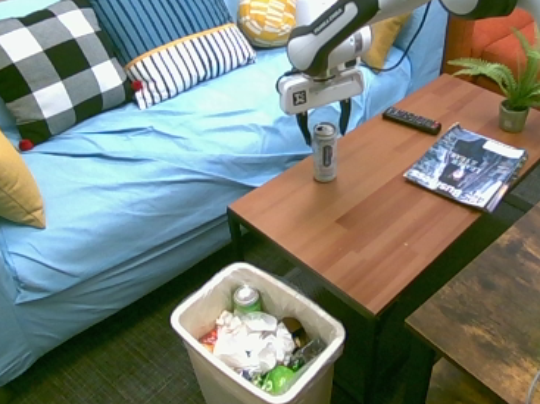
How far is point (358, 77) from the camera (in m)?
1.311
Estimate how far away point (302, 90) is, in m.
1.264
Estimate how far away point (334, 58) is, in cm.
110.5
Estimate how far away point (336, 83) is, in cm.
129.6
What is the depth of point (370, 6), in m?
0.966
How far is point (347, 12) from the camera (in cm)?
99.5
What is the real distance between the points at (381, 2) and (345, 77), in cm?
35.2
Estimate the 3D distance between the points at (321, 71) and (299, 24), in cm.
15.1
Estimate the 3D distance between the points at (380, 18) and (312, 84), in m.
0.317
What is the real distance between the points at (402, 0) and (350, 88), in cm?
38.4
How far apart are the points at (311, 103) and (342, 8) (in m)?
0.329
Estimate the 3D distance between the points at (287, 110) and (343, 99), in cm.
14.0
